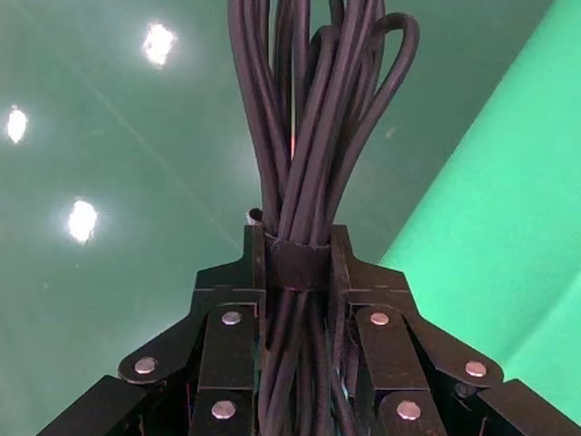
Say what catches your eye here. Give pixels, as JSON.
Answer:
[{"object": "data cable", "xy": [311, 108]}]

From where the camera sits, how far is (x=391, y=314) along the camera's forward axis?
0.124 metres

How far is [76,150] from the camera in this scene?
0.696 m

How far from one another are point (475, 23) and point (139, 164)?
14.60 inches

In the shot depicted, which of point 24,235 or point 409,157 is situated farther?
point 24,235

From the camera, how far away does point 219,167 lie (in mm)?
544

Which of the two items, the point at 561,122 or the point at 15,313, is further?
the point at 15,313

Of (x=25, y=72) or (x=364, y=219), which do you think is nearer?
(x=364, y=219)

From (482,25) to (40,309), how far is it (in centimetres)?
65.3

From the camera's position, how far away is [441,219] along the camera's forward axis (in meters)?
0.411

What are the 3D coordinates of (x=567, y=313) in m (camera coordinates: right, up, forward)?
(0.172, -0.059, 0.363)

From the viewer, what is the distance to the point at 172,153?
1.916 feet

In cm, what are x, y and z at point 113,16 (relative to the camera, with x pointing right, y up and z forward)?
(-19.8, 22.4, 63.9)

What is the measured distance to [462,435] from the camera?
0.107 metres

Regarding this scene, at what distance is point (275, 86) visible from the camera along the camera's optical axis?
6.00 inches

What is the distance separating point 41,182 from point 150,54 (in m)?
0.268

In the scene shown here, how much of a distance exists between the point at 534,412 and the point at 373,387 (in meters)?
0.027

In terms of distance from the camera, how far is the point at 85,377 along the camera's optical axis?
0.699 meters
